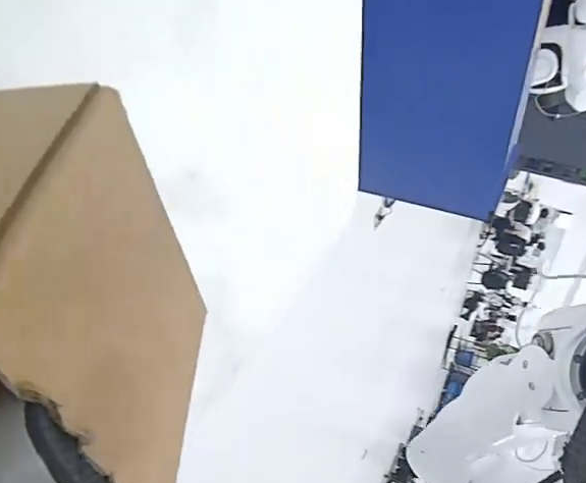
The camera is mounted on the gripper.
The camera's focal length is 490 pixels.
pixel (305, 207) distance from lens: 532 mm.
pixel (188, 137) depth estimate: 353 mm.
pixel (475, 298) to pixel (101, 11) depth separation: 6346 mm.
